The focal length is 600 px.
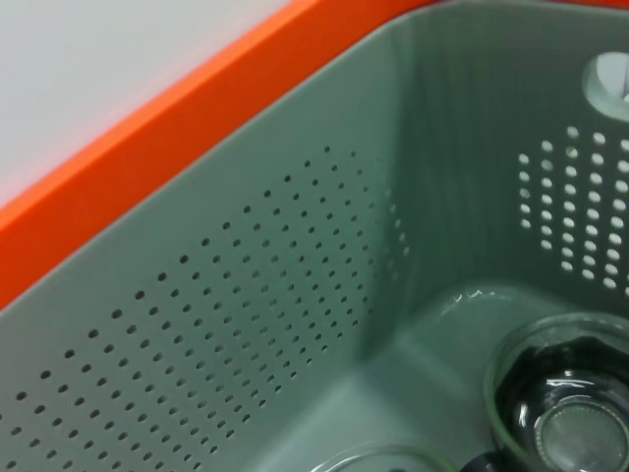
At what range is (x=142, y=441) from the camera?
0.832 feet

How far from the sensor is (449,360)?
0.314m

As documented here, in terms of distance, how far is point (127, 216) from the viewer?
200 millimetres

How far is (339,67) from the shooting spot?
0.221 meters

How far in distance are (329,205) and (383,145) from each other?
0.112 ft

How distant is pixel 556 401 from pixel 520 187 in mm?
100

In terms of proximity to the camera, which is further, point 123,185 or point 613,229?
point 613,229

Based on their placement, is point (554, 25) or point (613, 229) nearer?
point (554, 25)

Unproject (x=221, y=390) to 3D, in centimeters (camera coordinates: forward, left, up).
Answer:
(27.0, 3.9, -6.8)

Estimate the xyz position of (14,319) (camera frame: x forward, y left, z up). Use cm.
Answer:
(19.3, 9.4, -2.5)

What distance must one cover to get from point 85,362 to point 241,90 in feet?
0.366

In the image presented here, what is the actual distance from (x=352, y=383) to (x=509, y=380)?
85mm

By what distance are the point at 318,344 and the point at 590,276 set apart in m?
0.131

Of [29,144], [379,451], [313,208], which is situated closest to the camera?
[29,144]

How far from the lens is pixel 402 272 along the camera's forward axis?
0.305m

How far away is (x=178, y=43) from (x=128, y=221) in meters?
0.060

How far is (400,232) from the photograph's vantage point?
288 millimetres

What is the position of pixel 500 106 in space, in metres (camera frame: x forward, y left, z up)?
(0.240, -0.077, 0.053)

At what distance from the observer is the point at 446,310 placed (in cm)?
33.3

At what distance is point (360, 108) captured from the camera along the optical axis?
236 mm

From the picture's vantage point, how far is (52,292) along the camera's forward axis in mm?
197

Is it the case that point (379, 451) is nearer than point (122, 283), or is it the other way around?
point (122, 283)

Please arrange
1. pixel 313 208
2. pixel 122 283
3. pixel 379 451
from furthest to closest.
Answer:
pixel 379 451 > pixel 313 208 > pixel 122 283
